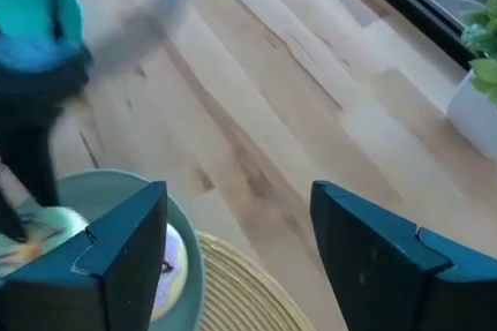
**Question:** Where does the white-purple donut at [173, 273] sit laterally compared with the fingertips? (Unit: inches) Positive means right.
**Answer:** -1.5

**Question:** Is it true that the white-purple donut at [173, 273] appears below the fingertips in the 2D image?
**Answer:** yes

